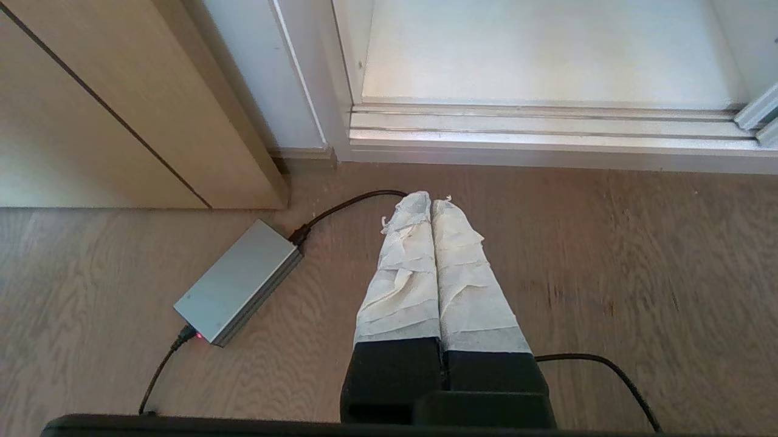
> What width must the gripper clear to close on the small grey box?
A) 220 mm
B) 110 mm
B
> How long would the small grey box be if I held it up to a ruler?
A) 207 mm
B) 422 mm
A
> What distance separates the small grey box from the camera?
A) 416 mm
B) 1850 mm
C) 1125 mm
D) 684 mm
D
